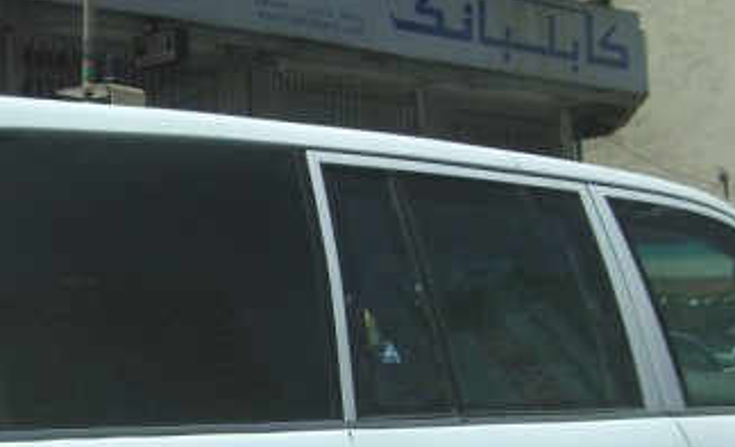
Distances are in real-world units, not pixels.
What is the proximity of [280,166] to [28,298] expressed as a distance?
2.22ft

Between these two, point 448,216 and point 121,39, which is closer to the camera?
point 448,216

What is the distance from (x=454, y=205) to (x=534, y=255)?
0.95 ft

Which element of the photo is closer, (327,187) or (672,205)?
(327,187)

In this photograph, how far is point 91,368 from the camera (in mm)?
2103

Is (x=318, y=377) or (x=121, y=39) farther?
(x=121, y=39)

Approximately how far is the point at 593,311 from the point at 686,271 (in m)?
0.45

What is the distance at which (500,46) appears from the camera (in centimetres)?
1828

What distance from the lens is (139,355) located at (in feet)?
7.15

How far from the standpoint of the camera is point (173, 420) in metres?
2.16

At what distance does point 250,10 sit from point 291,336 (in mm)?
13268

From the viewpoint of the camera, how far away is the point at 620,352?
311 cm

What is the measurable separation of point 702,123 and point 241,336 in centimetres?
2966

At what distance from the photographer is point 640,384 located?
3.09 metres

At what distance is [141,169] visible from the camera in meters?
2.33

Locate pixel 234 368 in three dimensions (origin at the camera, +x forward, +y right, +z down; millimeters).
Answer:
(2307, -253, 278)

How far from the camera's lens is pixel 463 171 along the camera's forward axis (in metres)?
2.98

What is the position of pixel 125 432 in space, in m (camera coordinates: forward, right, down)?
(2.08, -0.42, 0.36)

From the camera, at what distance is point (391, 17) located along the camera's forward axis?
16899 millimetres

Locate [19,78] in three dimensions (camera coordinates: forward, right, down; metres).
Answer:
(13.76, -3.99, -1.68)

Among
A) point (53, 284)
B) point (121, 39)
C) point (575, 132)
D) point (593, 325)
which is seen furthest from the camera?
point (575, 132)

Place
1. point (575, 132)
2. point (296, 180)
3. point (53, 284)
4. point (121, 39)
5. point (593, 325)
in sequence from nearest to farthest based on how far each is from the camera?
1. point (53, 284)
2. point (296, 180)
3. point (593, 325)
4. point (121, 39)
5. point (575, 132)

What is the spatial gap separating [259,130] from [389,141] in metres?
0.37
